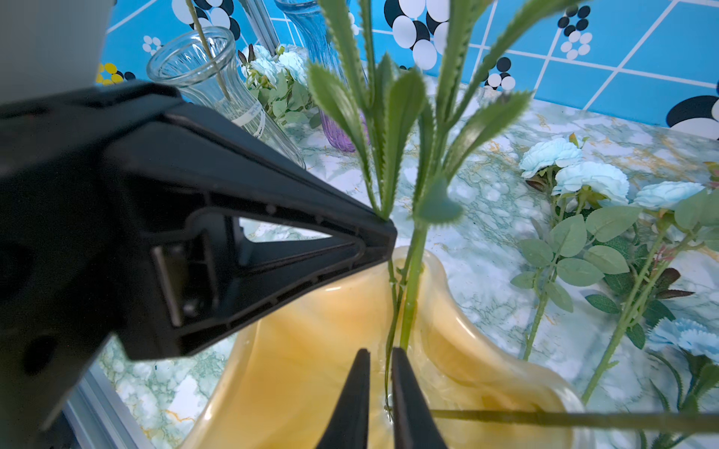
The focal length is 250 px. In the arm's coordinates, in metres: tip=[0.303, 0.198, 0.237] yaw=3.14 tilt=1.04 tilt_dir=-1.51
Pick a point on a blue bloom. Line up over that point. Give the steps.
Blue bloom: at (558, 152)
Where the gripper would land: (396, 383)
Gap right in the image ≈ 0.235 m
Gap up in the image ≈ 0.253 m
Image right, in the arm's axes = (cos(yaw), sin(yaw)) = (cos(3.14), sin(3.14)) = (-1.000, 0.002)
Image up, in the arm's axes = (-sin(yaw), cos(yaw)) = (-0.002, -1.000)
Move = gap right × image right + gap up × image up = 0.235 × (-1.000, 0.002) + 0.253 × (-0.002, -1.000) = (-0.236, -0.253) m
New position = tip + move = (0.303, 0.198) + (-0.236, -0.253) = (0.067, -0.055) m
Length of the move = √((-0.236)² + (-0.253)²) = 0.346 m
Lined up before moving (within 0.02 m)? 0.346 ≥ 0.02, so no
